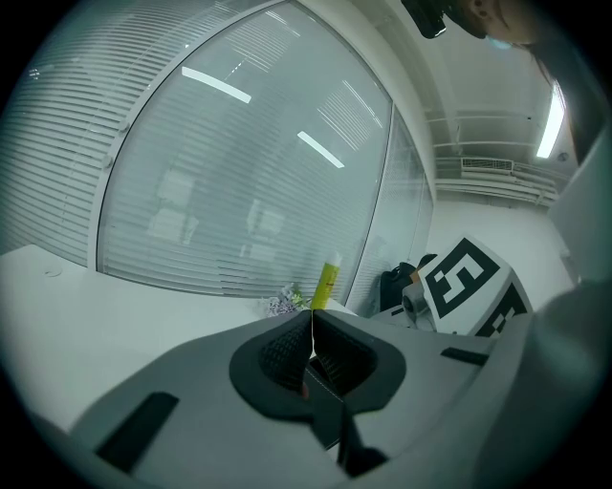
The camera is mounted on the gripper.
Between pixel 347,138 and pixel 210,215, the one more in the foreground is pixel 210,215.
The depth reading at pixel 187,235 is 325 mm.
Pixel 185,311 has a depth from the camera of 264 mm.
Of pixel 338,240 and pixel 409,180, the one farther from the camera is pixel 409,180.
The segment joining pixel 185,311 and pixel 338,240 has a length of 629 mm.
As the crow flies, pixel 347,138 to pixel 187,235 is 754 mm.
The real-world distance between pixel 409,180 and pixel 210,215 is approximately 1579 mm.
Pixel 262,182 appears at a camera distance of 422 mm.
